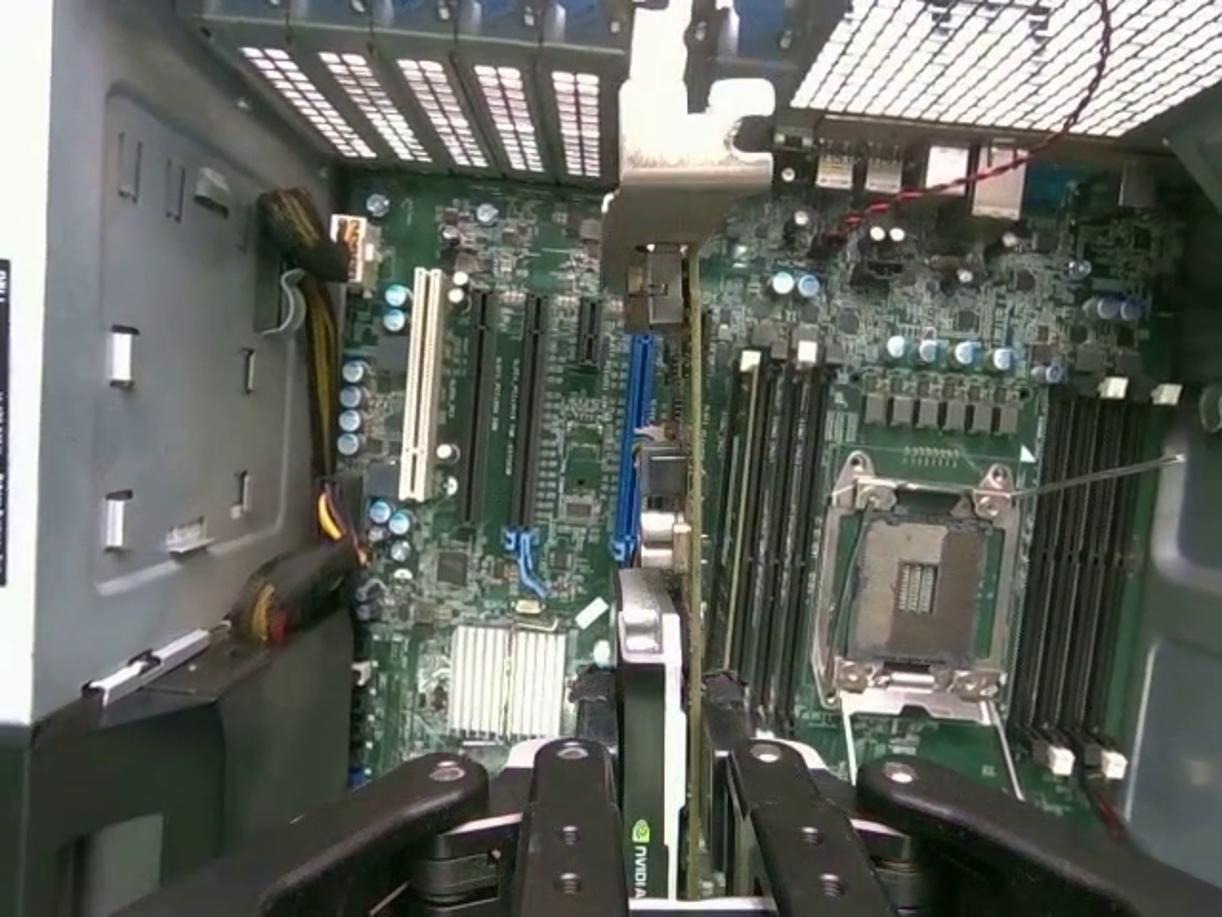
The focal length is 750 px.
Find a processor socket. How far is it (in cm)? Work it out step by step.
Pixel: (917, 572)
Edges: (905, 706), (927, 482)
Apparent span = √((927 − 905)² + (706 − 482)²) = 225 px
True span ≈ 8.7 cm
Depth = focal length × true span / apparent span = 750 × 8.7 / 225 = 29.0 cm
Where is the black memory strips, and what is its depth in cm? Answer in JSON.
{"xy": [764, 518], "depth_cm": 29.3}
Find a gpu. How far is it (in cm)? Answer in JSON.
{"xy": [650, 648], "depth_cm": 13.5}
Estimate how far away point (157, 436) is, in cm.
19.0
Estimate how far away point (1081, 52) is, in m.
0.198
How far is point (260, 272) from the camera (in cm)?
23.6
